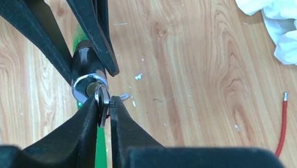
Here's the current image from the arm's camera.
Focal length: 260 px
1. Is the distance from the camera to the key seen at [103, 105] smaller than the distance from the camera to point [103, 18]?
yes
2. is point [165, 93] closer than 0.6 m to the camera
yes
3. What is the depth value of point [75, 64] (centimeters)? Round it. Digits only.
16
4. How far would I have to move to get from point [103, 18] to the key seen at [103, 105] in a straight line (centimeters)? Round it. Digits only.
7
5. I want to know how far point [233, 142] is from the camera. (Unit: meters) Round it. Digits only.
0.40
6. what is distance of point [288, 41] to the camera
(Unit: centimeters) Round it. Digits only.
38
